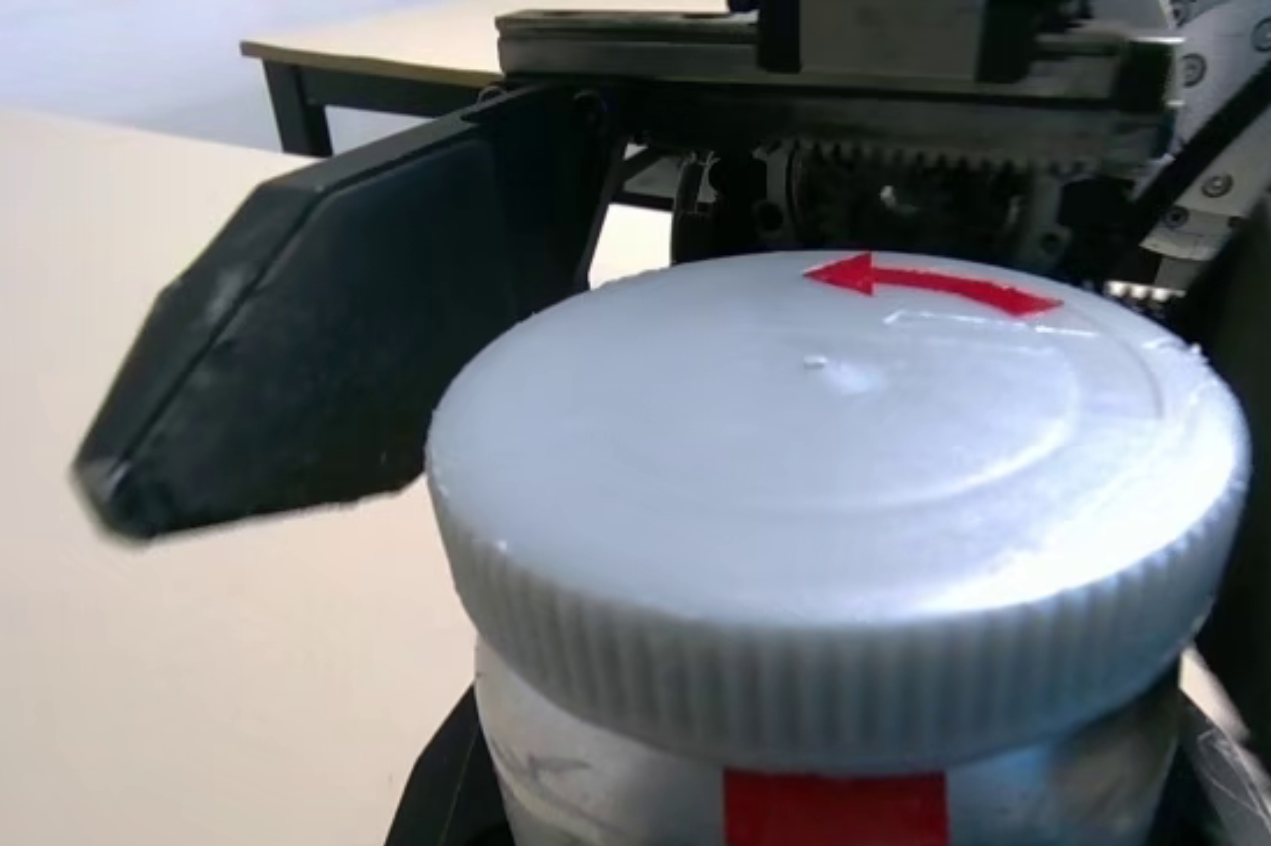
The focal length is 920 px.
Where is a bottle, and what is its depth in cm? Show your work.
Location: (833, 800)
Edges: (456, 574), (1203, 617)
Apparent size = √((1203 - 456)² + (617 - 574)²) = 748 px
Physical size ≈ 5.2 cm
Depth = focal length · physical size / apparent size = 920 · 5.2 / 748 = 6.4 cm
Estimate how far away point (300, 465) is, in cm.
9.4
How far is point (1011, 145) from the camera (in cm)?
10.9
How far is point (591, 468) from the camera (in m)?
0.063
